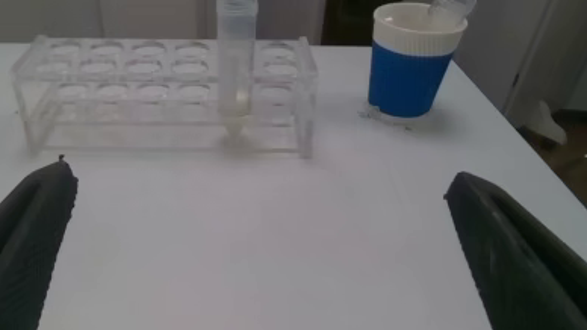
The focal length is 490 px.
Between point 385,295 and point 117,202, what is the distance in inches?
7.78

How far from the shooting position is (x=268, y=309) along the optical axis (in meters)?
0.285

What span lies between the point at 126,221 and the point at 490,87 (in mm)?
1572

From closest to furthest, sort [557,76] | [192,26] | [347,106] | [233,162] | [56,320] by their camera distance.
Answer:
1. [56,320]
2. [233,162]
3. [347,106]
4. [192,26]
5. [557,76]

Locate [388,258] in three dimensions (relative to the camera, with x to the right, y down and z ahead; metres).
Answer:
(0.061, 0.061, 0.331)

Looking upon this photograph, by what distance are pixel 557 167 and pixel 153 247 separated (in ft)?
5.617

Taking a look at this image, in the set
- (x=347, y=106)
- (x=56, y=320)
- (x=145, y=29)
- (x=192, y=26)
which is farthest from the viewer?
(x=145, y=29)

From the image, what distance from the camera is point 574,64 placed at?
1844 millimetres

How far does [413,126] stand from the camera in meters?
0.480

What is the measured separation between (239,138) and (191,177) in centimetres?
6.5

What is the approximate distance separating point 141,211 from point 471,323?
0.224 metres

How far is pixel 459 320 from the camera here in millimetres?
294

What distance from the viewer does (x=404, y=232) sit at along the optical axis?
353mm

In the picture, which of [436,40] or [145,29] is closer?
[436,40]

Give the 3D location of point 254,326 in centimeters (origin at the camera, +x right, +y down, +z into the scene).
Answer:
(-2.2, 9.1, 27.3)

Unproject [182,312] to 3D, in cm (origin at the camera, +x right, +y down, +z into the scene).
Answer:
(-6.5, 8.6, 27.5)

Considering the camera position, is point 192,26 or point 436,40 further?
point 192,26

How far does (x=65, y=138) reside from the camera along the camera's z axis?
1.334 ft

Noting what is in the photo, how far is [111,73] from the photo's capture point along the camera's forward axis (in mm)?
379

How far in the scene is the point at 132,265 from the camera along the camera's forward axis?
0.984 ft

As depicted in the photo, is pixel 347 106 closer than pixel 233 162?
No

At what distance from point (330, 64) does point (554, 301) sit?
515 millimetres

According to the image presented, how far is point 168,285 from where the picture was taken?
0.290 meters
